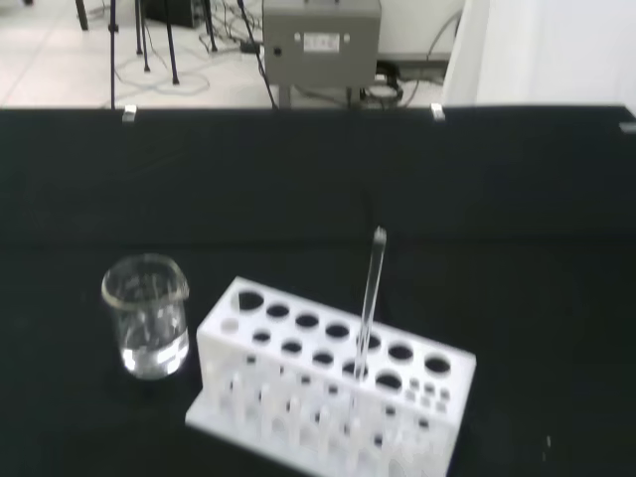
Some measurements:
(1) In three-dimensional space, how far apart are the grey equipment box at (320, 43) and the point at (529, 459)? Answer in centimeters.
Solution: 209.5 centimeters.
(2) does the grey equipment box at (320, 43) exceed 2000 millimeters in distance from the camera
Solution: Yes.
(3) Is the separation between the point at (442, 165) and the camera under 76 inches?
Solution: Yes.
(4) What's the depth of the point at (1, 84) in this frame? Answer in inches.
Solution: 102.4 inches.
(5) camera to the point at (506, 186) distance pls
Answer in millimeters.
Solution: 856 millimeters.
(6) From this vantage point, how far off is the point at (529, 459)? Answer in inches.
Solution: 21.1 inches.
